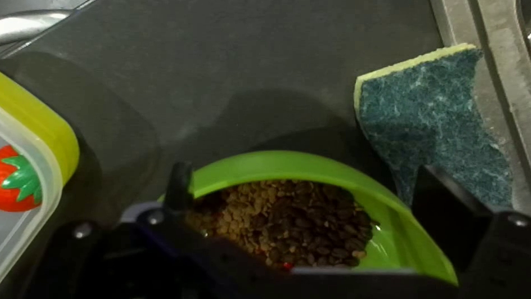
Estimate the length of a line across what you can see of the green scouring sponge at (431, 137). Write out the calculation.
Physical size ≈ 6.2 cm
Edges: (377, 151), (483, 125)
Size in pixels = √((483 - 377)² + (151 - 125)²) = 109 px
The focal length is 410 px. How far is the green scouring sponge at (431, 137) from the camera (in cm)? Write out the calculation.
Distance = focal length · physical size / size in pixels = 410 · 6.2 / 109 = 23.3 cm
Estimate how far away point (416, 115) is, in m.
0.243
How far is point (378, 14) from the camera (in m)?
0.244
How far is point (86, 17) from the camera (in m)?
0.253
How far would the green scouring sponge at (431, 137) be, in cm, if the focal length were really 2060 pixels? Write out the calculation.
Distance = focal length · physical size / size in pixels = 2060 · 6.2 / 109 = 117.2 cm
